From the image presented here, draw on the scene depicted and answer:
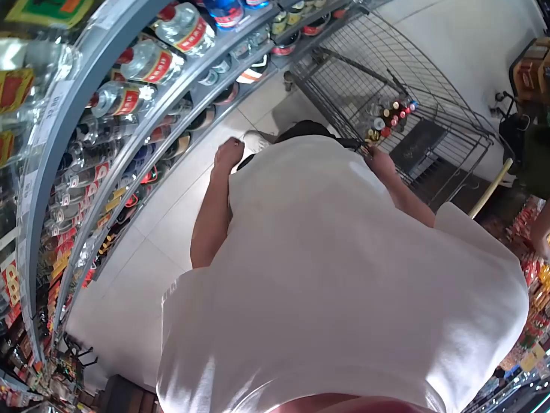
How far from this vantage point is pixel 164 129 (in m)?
0.769

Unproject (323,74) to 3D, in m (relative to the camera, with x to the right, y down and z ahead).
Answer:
(0.205, -0.580, 0.880)

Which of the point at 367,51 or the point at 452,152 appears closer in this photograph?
the point at 452,152

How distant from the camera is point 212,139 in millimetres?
1258

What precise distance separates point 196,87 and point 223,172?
0.462 meters

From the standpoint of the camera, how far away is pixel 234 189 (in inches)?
20.13

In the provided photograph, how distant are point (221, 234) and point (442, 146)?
825mm

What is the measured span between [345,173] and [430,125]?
70.4 cm

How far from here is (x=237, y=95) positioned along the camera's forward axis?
3.649 ft

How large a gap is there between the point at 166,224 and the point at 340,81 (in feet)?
4.590

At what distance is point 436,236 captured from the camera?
0.668ft

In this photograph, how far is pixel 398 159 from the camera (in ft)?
2.658

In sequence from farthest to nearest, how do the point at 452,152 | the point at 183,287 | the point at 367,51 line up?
the point at 367,51
the point at 452,152
the point at 183,287

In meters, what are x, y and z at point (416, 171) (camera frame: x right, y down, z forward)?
(0.532, -0.134, 0.747)

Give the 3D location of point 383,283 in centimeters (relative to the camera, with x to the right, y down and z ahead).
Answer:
(10.3, 7.5, 19.3)

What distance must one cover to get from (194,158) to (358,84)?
3.253ft

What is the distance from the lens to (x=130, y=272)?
5.547 ft

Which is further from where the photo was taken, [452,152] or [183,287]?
[452,152]

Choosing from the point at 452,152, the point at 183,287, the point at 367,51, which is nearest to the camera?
the point at 183,287

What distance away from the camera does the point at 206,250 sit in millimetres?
427

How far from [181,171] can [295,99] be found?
80.2 cm

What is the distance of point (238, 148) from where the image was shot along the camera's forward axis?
0.640 meters
